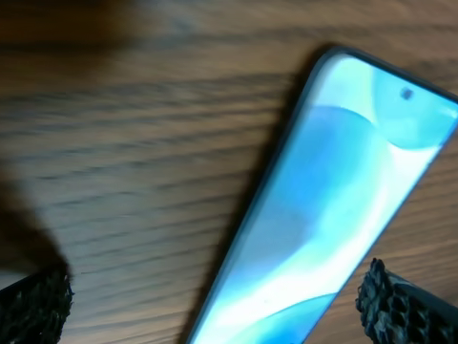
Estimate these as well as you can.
**Question:** How far does the TCP still need to travel forward to reach the level of the phone? Report lengths in mm. Leave out the unit.
**Answer:** 28

**Question:** how much do we shift the wrist sideways to center the fingers on the phone
Report lengths in mm. Leave out the unit. Count right as positive.
**Answer:** 52

**Question:** Need the vertical delta between the gripper's pointing axis and the phone in end-effector coordinates. Report lengths in mm. Leave out the unit. Positive means down.
**Answer:** -43

